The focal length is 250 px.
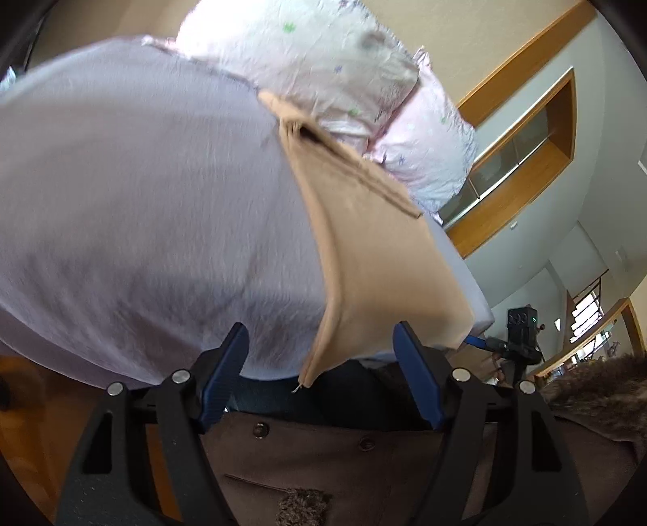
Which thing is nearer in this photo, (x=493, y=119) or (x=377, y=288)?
(x=377, y=288)

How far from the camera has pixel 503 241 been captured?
1.88 meters

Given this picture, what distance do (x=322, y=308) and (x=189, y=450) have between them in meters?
0.11

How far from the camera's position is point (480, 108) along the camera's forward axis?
0.70 metres

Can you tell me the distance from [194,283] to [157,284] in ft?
0.05

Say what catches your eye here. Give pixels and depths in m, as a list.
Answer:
- tan garment (372, 242): 0.248 m
- lilac bed sheet (141, 202): 0.092 m

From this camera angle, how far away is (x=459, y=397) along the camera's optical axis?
6.4 cm

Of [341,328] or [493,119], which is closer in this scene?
[341,328]

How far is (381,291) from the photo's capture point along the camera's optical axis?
0.646 feet

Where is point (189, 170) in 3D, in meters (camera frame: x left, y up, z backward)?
(0.081, 0.057, -0.128)

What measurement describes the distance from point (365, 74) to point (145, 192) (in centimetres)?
53.0

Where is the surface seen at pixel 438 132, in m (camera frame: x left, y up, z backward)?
(-0.347, 0.397, -0.613)

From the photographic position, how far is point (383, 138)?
2.039 ft

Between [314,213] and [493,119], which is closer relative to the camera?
[314,213]

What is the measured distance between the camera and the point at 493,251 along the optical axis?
1979mm

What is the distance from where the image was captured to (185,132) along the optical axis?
5.82 inches

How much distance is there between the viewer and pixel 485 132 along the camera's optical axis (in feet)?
2.72
